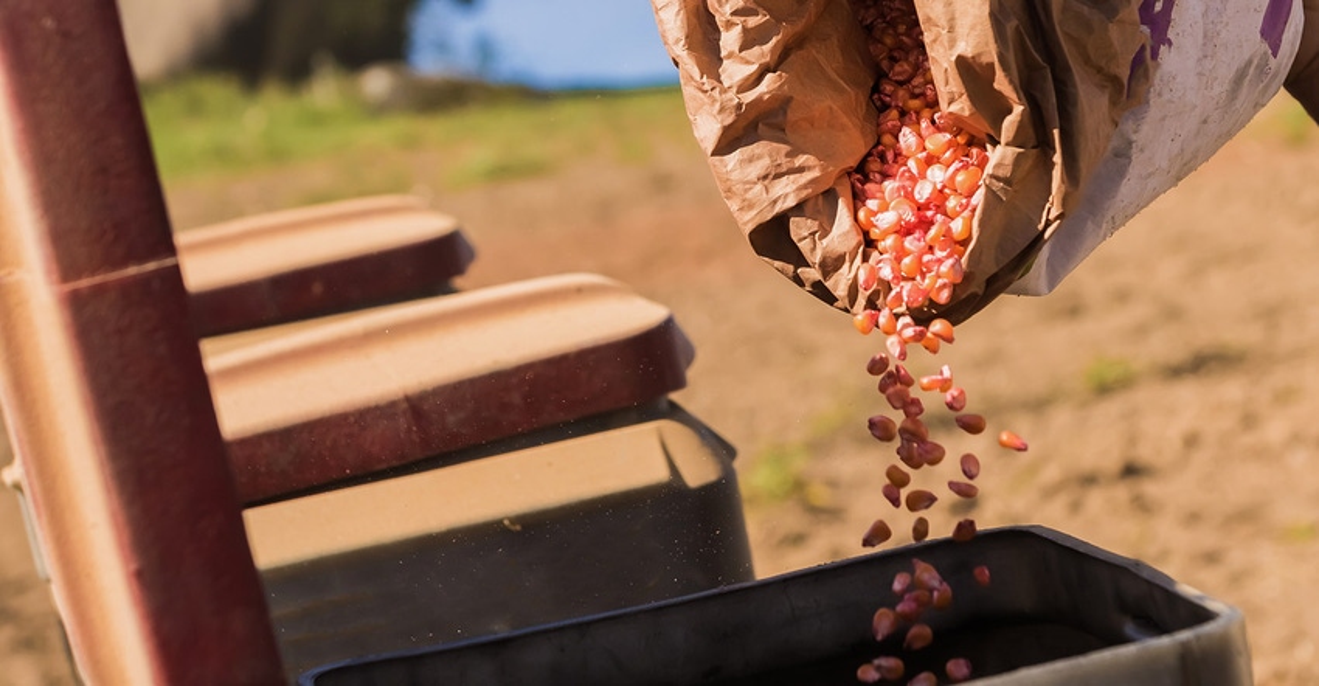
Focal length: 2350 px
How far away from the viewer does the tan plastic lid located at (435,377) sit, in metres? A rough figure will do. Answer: The tan plastic lid located at (435,377) sits 1.5 m from the camera.
